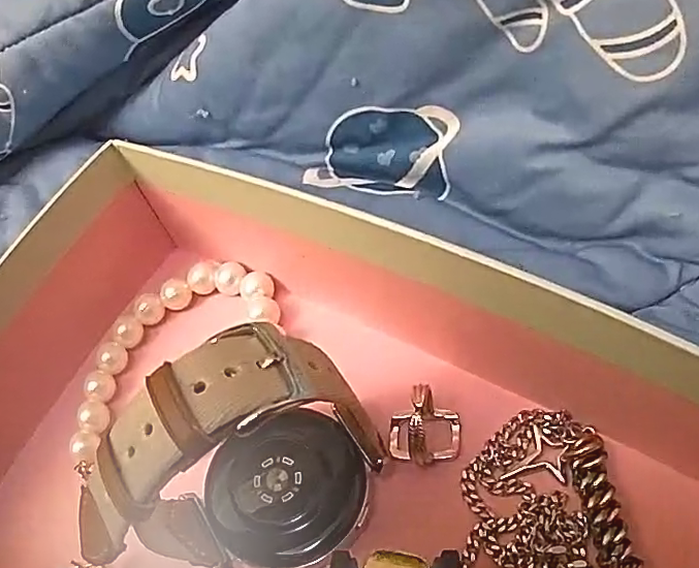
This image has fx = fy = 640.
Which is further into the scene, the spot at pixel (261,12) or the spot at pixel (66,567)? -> the spot at pixel (261,12)
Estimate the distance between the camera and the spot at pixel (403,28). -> 16cm
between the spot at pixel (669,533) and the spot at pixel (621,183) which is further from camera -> the spot at pixel (621,183)
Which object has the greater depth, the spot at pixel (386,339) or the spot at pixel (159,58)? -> the spot at pixel (159,58)
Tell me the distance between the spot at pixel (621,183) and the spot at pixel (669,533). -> 9cm
